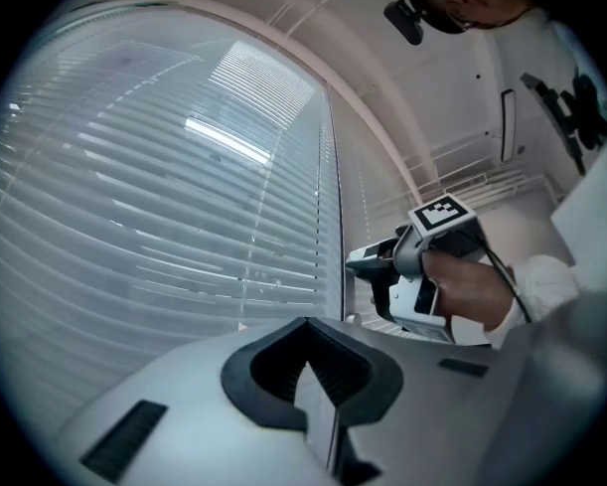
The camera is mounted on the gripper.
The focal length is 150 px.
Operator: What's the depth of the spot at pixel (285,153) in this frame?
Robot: about 273 millimeters
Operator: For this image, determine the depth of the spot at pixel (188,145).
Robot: about 150 millimeters
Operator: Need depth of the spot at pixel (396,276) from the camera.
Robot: about 176 millimeters
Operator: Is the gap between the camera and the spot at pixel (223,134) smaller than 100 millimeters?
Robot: nope
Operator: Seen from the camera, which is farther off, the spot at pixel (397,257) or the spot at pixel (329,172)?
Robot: the spot at pixel (329,172)
